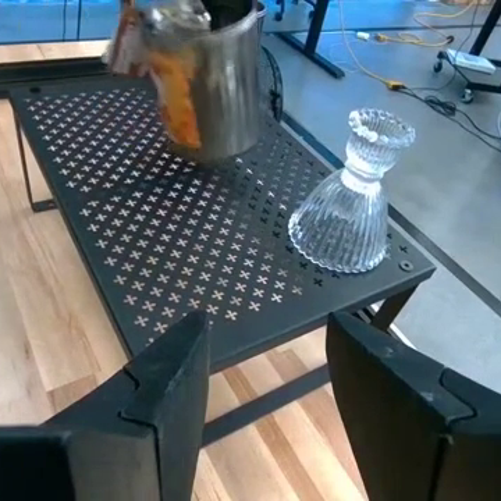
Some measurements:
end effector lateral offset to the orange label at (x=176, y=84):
Left by 48 millimeters.
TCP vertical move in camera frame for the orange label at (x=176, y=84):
Up.
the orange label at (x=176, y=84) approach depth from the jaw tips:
215 millimeters.
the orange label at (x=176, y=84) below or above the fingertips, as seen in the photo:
Above.
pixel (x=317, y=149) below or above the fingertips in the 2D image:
Above.
